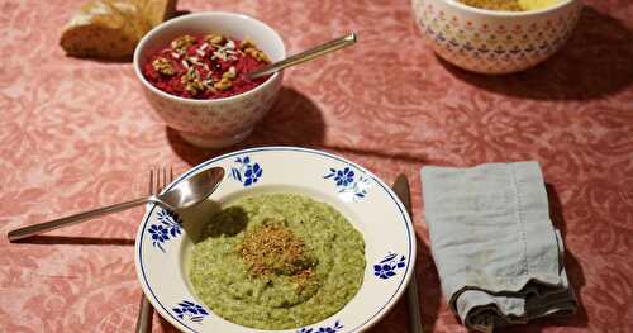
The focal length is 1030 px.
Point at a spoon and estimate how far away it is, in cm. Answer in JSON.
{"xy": [167, 200], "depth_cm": 86.8}
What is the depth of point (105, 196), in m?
0.927
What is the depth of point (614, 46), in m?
1.103
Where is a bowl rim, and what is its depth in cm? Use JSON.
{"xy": [188, 18], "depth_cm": 99.2}
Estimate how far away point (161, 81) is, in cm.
93.6
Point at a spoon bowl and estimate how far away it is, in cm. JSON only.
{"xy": [193, 189], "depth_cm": 87.6}
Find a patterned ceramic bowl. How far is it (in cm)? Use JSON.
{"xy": [218, 110], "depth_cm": 90.8}
